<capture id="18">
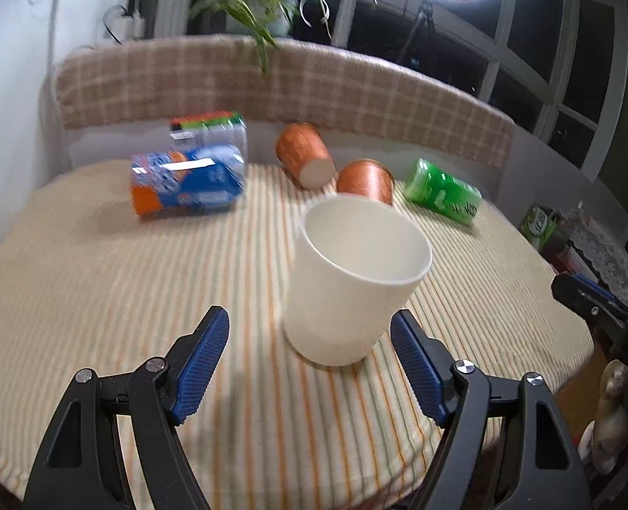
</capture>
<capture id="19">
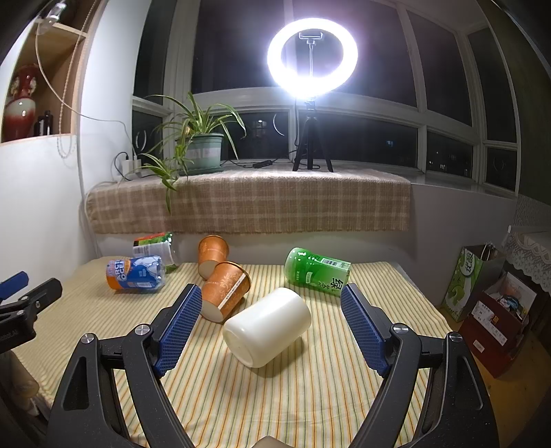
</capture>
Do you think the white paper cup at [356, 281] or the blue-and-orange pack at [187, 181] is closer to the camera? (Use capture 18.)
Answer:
the white paper cup
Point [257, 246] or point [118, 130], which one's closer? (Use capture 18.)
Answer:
point [257, 246]
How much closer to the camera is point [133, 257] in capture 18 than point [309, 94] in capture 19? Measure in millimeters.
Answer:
274 mm
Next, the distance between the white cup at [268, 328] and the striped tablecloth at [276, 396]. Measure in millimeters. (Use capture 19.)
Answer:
about 86 mm
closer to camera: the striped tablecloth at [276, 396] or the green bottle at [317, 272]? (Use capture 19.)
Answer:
the striped tablecloth
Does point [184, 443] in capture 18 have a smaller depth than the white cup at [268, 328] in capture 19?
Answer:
yes
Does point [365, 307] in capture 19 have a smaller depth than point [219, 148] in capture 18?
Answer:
yes
